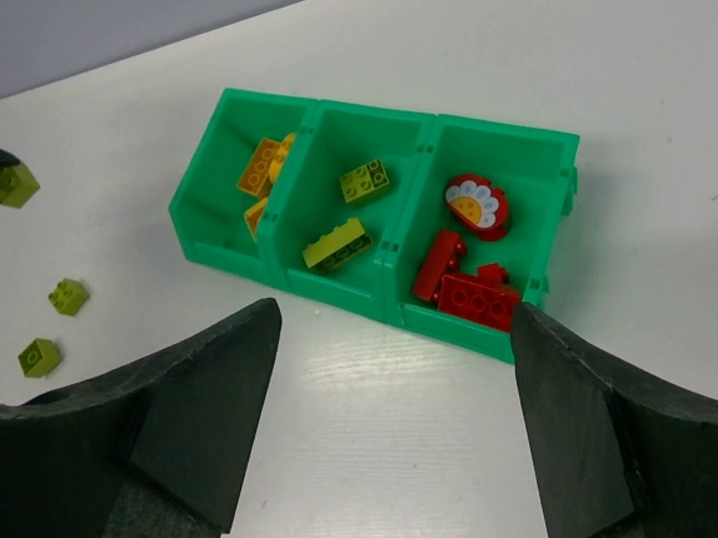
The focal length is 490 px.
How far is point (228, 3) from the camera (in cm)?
65.5
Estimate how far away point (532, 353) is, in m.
0.122
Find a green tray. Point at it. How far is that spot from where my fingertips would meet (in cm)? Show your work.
Where the fingertips would meet: at (393, 313), depth: about 14.9 cm
Green tray: at (350, 298), depth: about 42.9 cm
Forward = object depth - fingertip depth = 42.9 - 14.9 = 28.0 cm
Right of the fingertips: about -4.7 cm
Down from the fingertips: about 2.2 cm
Distance = sqrt(forward^2 + right^2 + down^2) = sqrt(28.0^2 + (-4.7)^2 + 2.2^2) = 28.5 cm
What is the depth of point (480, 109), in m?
0.497
